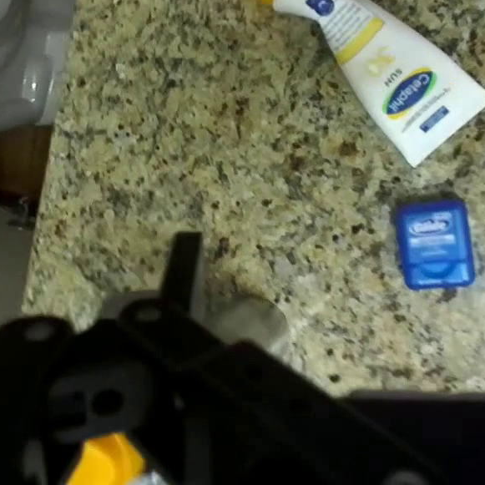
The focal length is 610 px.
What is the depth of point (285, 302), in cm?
41.2
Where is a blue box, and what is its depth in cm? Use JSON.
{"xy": [431, 220], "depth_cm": 35.9}
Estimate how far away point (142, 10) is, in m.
0.437
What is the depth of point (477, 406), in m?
0.095
